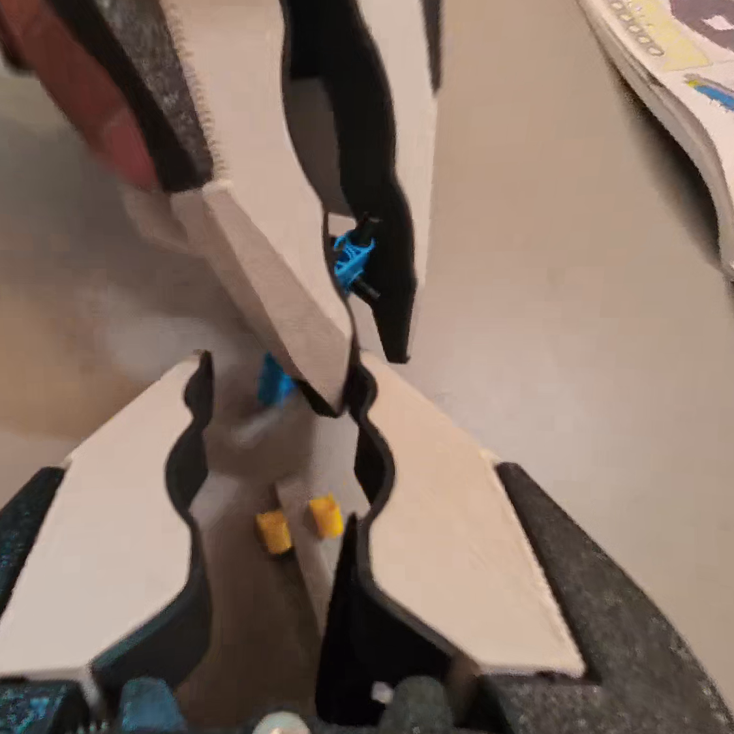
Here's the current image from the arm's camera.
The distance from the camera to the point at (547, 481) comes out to 7.1 inches.
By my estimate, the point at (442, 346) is 7.5 inches from the camera.
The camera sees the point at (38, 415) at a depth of 5.9 inches.
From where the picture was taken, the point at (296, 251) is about 4.1 inches away.
